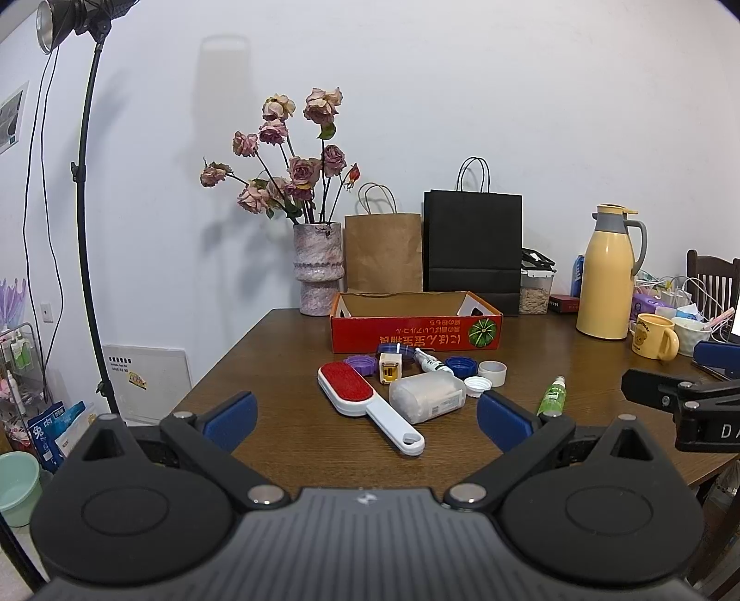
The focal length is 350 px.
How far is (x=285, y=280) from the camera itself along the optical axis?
0.979 m

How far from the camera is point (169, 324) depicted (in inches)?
40.22

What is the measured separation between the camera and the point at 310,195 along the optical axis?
0.753 m

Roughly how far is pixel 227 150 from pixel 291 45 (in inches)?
14.95

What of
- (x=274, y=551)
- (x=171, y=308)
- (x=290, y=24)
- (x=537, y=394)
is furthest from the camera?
(x=171, y=308)

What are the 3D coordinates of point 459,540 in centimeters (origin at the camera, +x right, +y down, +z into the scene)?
(1.5, 3.8, 4.6)

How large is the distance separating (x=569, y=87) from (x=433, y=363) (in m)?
1.004

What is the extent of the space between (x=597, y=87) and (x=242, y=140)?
1.126 meters

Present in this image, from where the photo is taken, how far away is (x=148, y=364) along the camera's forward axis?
3.438 ft

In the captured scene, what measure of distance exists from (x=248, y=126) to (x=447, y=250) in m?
0.672

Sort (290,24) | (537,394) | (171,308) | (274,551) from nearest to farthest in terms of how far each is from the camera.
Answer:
(274,551) < (537,394) < (290,24) < (171,308)

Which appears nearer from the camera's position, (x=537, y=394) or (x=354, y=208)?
(x=537, y=394)

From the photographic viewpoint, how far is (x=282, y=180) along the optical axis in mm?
792

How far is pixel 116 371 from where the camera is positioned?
1.063 m

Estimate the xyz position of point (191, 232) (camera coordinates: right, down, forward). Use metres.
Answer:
(-0.544, -0.235, 0.945)

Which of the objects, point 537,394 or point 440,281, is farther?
point 440,281

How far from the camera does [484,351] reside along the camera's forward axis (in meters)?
0.632

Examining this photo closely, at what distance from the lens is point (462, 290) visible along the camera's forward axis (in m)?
0.857

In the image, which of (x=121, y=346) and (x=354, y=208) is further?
(x=121, y=346)

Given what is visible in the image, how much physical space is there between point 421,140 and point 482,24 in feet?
1.576

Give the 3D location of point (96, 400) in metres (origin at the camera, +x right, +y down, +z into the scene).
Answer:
(-1.176, 0.398, 1.107)

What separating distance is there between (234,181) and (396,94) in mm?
529

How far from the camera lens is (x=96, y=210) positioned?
918 mm
